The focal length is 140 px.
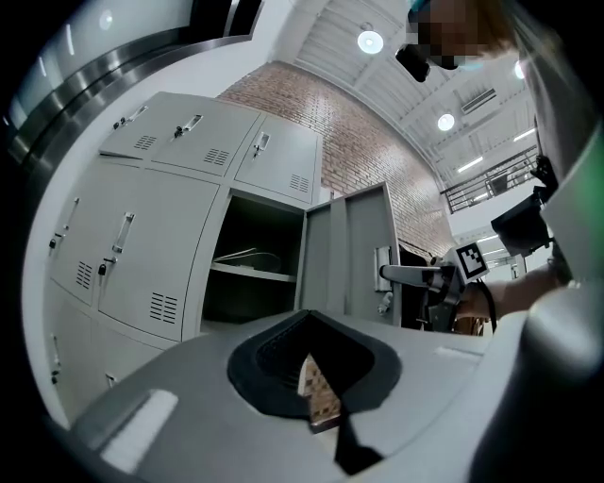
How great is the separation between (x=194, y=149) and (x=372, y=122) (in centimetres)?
320.0

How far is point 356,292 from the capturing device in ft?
0.940

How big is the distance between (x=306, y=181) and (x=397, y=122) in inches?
179.09

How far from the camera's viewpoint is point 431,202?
91.55 inches

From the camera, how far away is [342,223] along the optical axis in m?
0.352

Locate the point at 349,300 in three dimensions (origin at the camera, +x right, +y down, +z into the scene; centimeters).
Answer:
(10.2, 13.5, 29.0)

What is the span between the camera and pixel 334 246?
34.7 centimetres

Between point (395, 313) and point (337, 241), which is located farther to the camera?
point (337, 241)

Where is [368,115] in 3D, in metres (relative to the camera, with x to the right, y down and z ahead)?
(1.348, -2.556, 2.239)

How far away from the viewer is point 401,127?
2.849 meters

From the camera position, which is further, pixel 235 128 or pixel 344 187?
pixel 344 187

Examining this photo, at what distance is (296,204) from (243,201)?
168 millimetres

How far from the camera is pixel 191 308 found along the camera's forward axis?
0.259 metres

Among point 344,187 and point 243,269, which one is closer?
point 243,269

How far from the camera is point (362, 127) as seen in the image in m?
1.845

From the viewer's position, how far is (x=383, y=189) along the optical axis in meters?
0.299

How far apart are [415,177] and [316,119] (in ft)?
7.292

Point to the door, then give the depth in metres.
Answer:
(349,256), 0.322 metres
